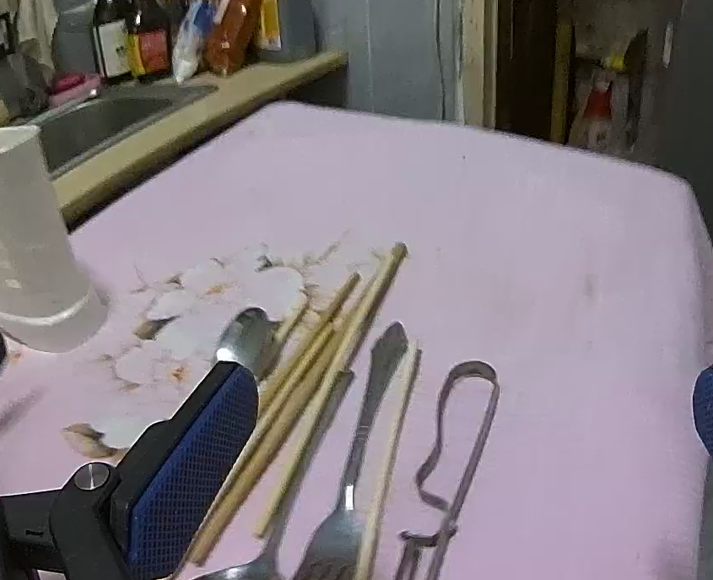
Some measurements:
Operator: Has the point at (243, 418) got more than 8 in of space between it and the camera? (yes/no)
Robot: No.
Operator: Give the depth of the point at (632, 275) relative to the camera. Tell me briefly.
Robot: Seen from the camera, the point at (632, 275) lies at a depth of 12 in.
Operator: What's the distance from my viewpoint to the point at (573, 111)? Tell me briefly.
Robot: The depth of the point at (573, 111) is 67 in.
